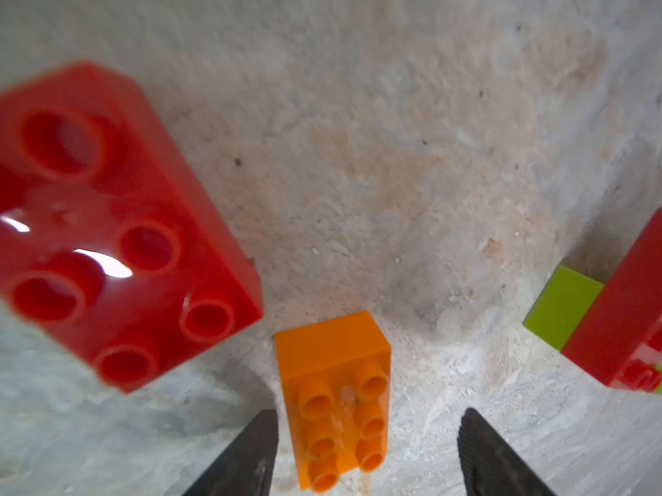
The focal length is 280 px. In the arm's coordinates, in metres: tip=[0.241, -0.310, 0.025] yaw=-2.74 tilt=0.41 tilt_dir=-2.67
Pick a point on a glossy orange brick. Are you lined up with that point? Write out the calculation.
Glossy orange brick: pixel (333, 356)
Where the gripper would land: (368, 417)
Offset right in the picture ≈ -0.011 m
Offset up in the picture ≈ 0.033 m
Picture right, in the arm's axes = (cos(yaw), sin(yaw)) = (cos(-2.74), sin(-2.74)) = (-0.920, -0.391)
Picture up, in the arm's axes = (-sin(yaw), cos(yaw)) = (0.391, -0.920)
Move = offset right × picture right + offset up × picture up = -0.011 × (-0.920, -0.391) + 0.033 × (0.391, -0.920) = (0.023, -0.026) m
New position = tip + move = (0.241, -0.310) + (0.023, -0.026) = (0.264, -0.336) m
Length of the move = √(0.023² + (-0.026)²) = 0.035 m
Lined up (within 0.02 m)? 0.035 ≥ 0.02, so no
